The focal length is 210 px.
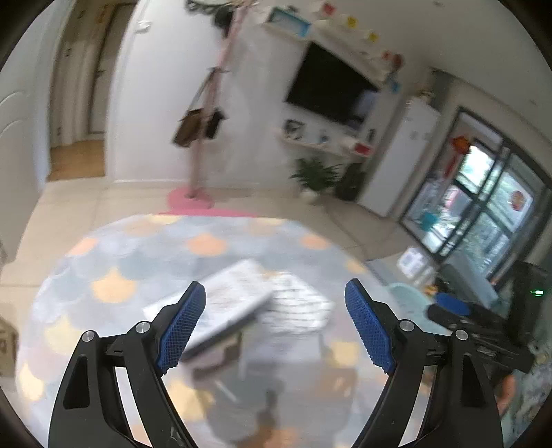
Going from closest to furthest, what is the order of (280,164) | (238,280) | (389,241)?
(238,280), (280,164), (389,241)

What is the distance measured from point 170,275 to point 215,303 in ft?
0.281

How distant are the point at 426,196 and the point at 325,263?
12.524 ft

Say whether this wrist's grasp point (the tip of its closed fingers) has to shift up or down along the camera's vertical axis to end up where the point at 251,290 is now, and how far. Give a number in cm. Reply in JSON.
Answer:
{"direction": "down", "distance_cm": 2.8}

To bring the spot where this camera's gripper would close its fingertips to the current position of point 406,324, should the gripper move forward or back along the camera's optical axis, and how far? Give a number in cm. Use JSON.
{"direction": "back", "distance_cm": 6.0}

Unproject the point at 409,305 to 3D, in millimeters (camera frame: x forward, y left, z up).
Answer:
(539, -418, -240)

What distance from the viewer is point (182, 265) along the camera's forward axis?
25.3cm

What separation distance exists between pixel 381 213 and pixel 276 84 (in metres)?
2.170

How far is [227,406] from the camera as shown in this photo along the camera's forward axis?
0.477 feet

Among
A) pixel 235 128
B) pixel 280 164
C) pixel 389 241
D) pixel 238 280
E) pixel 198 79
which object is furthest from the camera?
pixel 389 241

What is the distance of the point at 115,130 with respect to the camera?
107.6 centimetres

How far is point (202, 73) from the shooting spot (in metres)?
1.113

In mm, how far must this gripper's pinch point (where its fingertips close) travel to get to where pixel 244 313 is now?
84

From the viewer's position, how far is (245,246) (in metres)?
0.319

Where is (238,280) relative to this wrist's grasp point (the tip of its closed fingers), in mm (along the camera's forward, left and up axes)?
(84, 38, -19)

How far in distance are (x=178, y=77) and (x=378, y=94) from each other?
2099 millimetres

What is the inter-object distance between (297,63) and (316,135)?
2.541 ft

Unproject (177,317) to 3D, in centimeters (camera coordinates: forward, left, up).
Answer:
(7.9, 4.2, -3.9)

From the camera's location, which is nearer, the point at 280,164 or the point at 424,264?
the point at 424,264

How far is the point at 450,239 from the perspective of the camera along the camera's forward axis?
2284mm

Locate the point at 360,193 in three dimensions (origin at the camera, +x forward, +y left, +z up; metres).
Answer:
(2.725, -1.151, 0.474)

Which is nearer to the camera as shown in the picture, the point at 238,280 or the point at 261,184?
the point at 238,280

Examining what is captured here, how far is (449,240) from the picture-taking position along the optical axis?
229.0 cm

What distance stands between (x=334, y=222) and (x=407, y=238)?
1.372m

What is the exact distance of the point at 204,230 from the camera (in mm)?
313

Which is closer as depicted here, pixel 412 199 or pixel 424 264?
pixel 424 264

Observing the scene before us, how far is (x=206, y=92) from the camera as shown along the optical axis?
3.598ft
